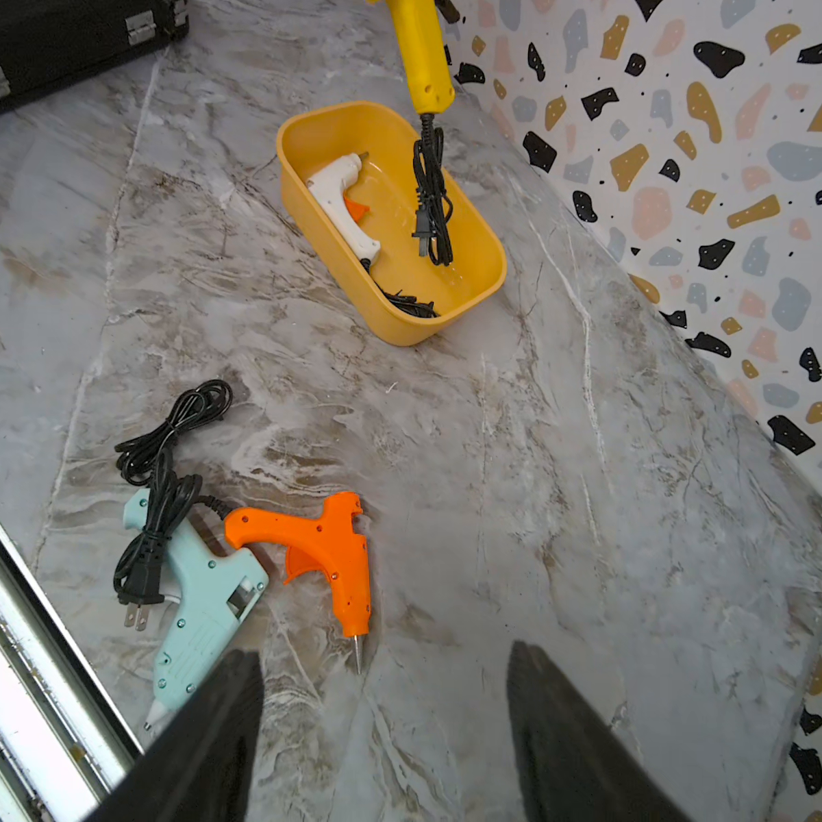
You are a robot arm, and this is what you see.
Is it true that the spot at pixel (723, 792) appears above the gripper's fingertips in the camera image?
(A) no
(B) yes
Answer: A
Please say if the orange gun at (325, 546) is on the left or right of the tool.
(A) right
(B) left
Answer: B
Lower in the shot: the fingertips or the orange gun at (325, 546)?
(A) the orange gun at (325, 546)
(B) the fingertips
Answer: B
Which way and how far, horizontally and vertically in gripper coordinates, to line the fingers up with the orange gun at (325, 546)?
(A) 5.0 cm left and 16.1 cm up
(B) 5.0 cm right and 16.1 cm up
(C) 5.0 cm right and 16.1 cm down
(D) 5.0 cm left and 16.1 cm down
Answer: D
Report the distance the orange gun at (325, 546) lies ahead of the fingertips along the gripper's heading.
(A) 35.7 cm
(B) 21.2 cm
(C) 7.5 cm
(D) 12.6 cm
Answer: B
